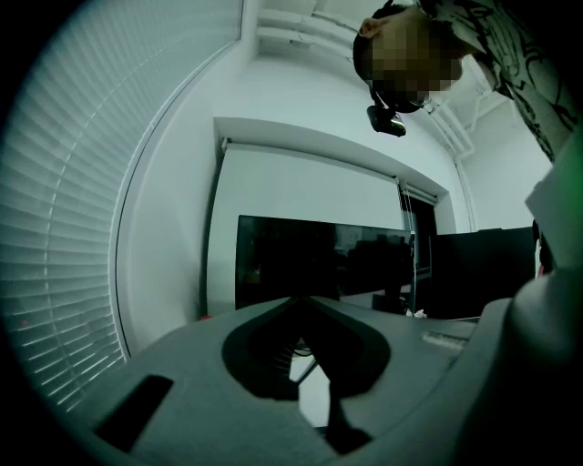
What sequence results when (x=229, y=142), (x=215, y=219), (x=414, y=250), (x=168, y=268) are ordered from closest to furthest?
(x=168, y=268) < (x=414, y=250) < (x=215, y=219) < (x=229, y=142)

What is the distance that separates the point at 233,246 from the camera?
603 millimetres

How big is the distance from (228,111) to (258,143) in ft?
0.81

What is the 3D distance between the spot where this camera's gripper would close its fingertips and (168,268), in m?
0.50

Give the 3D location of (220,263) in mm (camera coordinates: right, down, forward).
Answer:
(-334, 147, 578)

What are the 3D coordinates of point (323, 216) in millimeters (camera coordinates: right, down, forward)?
(161, -82, 726)

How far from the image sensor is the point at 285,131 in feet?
2.11

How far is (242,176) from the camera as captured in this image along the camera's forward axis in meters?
0.66

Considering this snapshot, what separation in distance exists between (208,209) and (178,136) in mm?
417

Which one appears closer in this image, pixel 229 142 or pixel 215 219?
pixel 215 219

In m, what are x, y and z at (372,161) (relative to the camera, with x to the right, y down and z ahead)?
(0.542, -0.487, 0.820)

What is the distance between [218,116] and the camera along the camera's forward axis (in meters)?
0.52

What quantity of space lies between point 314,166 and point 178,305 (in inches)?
37.28

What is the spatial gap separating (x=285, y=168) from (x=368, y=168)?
0.63 meters

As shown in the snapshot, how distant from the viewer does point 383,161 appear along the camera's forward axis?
803mm

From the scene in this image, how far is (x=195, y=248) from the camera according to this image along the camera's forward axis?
563mm

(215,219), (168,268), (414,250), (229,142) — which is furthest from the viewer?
(229,142)

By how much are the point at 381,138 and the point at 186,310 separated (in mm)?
1495

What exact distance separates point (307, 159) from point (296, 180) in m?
0.17

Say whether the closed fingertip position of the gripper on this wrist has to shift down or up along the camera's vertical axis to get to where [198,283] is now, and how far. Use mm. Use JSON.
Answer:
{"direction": "down", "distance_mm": 204}

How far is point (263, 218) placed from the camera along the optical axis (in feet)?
1.06

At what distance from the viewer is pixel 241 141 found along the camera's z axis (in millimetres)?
698

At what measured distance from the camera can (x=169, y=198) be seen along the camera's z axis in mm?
356

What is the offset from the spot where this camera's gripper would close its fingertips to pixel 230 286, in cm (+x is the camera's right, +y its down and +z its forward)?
(-29.8, 20.0, 46.7)

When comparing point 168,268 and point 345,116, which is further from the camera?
point 345,116

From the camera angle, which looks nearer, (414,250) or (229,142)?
(414,250)

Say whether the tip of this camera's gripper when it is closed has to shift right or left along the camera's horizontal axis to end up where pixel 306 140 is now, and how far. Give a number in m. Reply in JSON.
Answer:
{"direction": "right", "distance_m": 0.064}
